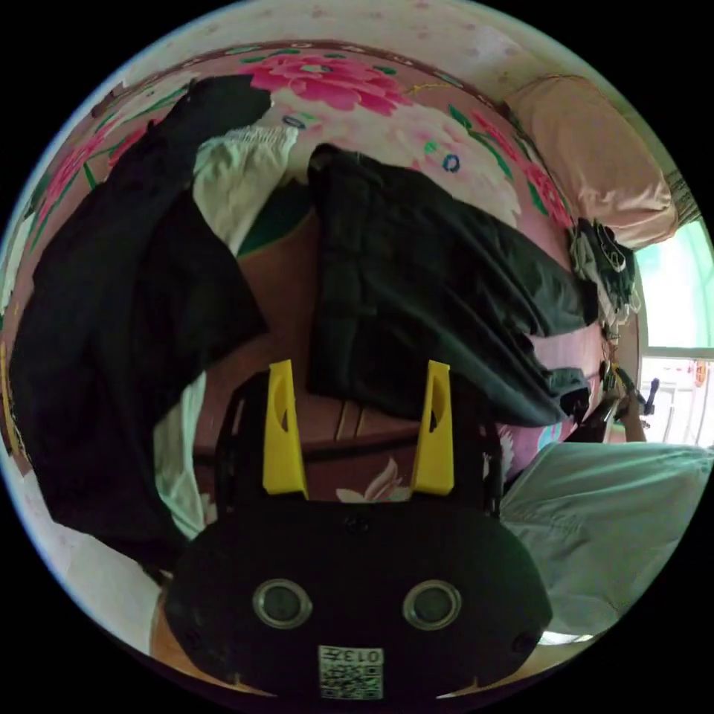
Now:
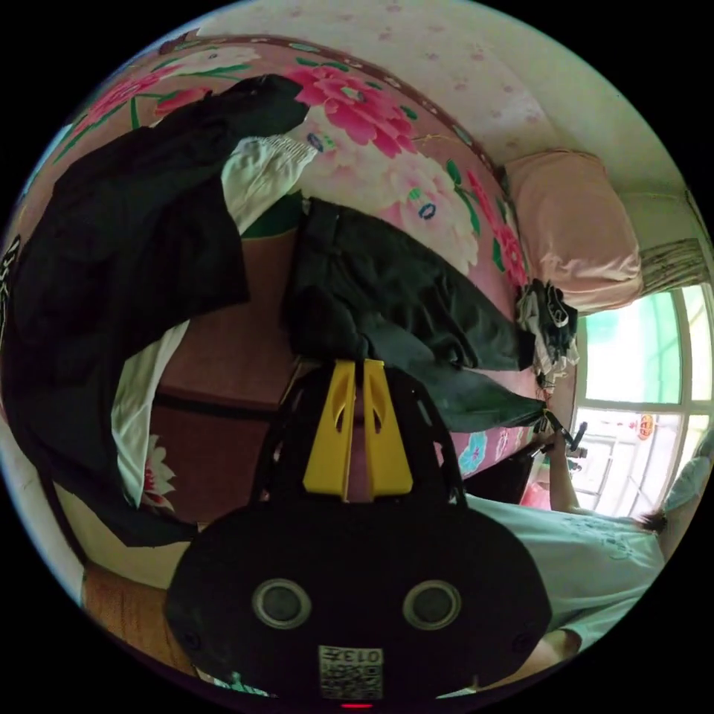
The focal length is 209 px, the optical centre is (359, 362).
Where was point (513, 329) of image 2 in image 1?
[573, 280]
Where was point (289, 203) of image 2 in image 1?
[286, 195]
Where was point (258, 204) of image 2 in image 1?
[246, 211]
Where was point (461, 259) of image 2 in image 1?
[504, 209]
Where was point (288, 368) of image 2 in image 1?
[337, 392]
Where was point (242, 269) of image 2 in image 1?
[247, 295]
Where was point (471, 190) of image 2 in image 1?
[486, 132]
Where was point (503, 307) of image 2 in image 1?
[559, 257]
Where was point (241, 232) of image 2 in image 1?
[235, 251]
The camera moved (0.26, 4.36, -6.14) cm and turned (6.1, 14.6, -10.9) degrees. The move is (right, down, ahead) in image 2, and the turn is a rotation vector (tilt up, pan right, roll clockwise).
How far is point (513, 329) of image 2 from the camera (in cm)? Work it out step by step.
Match in image 1: (573, 280)
Lens distortion: too large to triangulate
Depth by eye ≈ 68.3 cm
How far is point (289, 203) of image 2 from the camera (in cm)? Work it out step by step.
Match in image 1: (286, 195)
Lens distortion: too large to triangulate
Depth by eye ≈ 26.6 cm
